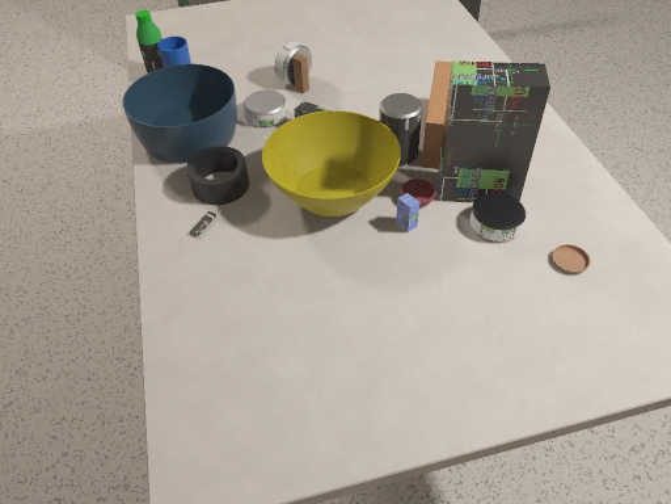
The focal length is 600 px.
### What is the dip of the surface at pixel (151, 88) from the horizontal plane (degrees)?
86°

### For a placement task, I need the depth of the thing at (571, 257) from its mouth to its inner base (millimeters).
7 millimeters

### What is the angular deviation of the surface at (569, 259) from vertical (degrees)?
89°

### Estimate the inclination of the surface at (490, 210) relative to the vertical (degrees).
90°

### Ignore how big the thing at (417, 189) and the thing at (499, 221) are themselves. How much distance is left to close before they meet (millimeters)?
67 millimeters

